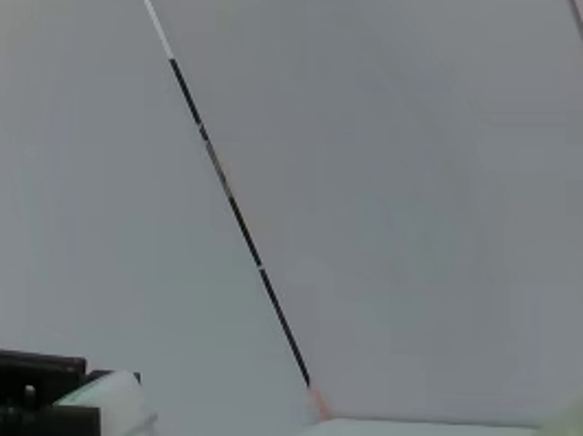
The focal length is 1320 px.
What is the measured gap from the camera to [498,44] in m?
0.683

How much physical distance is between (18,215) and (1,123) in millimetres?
62

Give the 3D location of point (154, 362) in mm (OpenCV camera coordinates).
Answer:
(-97, 103, 945)

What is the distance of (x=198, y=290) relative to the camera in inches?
37.93

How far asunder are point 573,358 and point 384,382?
0.204m

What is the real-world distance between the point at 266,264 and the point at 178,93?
0.458ft

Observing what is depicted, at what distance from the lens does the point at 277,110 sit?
0.880 metres

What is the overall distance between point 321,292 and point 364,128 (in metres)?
0.166

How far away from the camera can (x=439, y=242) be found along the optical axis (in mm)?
794

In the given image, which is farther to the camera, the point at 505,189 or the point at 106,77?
the point at 106,77

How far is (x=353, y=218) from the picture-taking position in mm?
860

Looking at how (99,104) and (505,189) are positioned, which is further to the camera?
(99,104)

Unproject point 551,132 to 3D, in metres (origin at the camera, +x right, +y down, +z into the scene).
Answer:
(0.133, -0.044, 0.677)

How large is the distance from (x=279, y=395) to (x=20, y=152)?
0.259 m

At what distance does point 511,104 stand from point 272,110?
0.232 m

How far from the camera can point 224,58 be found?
2.975ft

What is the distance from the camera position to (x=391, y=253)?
0.841 meters

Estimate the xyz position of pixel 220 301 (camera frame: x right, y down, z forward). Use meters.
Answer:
(-0.052, 0.061, 0.971)

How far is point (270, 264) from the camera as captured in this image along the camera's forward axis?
97.4 cm

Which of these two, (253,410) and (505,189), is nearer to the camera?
(505,189)

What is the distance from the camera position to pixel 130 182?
3.102 ft
